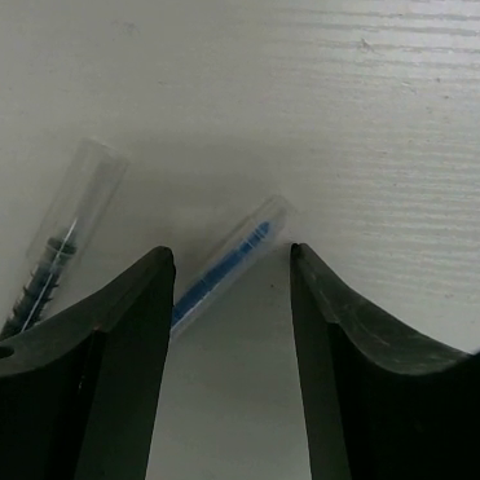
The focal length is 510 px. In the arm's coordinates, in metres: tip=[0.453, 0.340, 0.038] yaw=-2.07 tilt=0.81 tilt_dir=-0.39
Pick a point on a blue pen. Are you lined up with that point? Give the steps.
Blue pen: pixel (247, 236)
Where the gripper would land, going straight down: (233, 253)
Offset right in the image ≈ 0.004 m
Offset up in the image ≈ 0.006 m
Image right, in the arm's axes = (cos(yaw), sin(yaw)) = (cos(-2.07), sin(-2.07)) = (-0.479, -0.878)
Image up, in the arm's axes = (-sin(yaw), cos(yaw)) = (0.878, -0.479)
Move = offset right · image right + offset up · image up = 0.004 · (-0.479, -0.878) + 0.006 · (0.878, -0.479) = (0.003, -0.006) m
New position = tip + move = (0.453, 0.340) + (0.003, -0.006) = (0.456, 0.334) m
Length of the move = √(0.003² + (-0.006)²) = 0.007 m
Lined up (within 0.02 m)? 0.007 < 0.02, so yes
